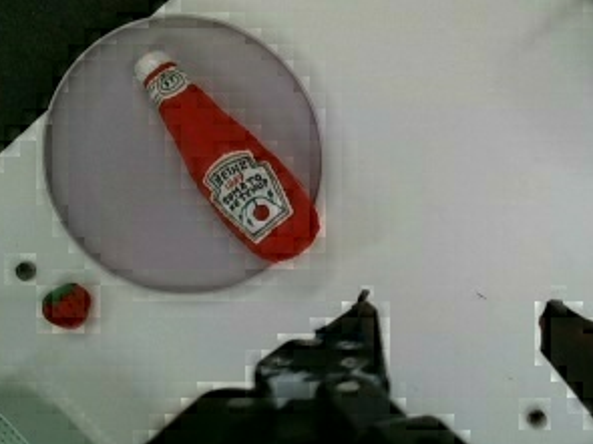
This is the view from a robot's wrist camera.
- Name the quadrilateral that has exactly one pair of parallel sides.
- A trapezoid (trapezium in British English)
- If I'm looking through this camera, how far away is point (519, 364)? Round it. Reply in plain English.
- The depth is 0.55 m.
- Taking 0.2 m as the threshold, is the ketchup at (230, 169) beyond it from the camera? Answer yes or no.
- Yes.
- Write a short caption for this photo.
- Ketchup bottle on a round plate
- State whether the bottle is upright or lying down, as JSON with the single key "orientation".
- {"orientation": "lying down"}
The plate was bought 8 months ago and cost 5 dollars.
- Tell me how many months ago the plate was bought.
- The plate was bought 8 months ago.
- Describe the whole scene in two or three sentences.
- A red Heinz tomato ketchup bottle, which looks like a soft or toy version, lies across a round greyish-lilac plate on a white surface. A small red strawberry-like item with a green top sits near the plate. Dark gripper parts reach in from the bottom and right edges of the view.
